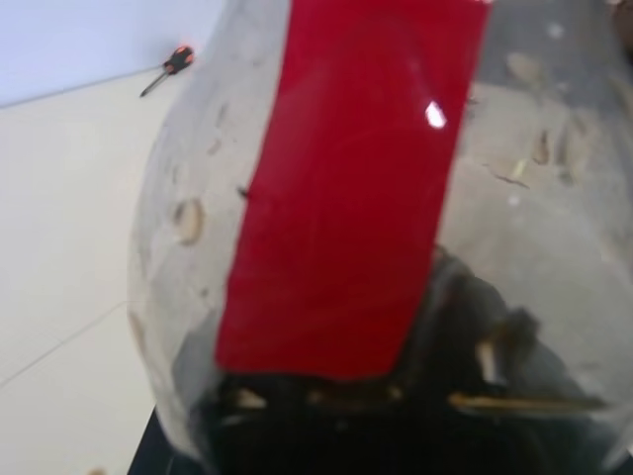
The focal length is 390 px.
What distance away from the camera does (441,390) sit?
0.301ft

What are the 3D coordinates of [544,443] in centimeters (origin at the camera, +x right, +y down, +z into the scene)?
(5.2, 4.7, 8.8)

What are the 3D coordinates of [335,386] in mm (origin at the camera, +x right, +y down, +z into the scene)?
(4, 32, 85)

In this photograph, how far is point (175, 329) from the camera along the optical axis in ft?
0.506

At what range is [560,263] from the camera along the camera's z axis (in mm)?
173

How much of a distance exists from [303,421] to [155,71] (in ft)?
1.956

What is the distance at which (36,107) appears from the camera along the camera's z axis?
0.446 m

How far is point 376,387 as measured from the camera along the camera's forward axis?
87mm

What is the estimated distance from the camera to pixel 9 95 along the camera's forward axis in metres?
0.442

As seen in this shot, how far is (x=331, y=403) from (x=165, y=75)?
570 mm

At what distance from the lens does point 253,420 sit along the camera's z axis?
0.257ft

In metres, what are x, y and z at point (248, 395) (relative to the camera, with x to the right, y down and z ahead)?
(-0.014, 0.033, 0.081)

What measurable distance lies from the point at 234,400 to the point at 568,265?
16.0cm

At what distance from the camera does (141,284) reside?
0.184 meters

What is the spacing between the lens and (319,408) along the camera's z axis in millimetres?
80
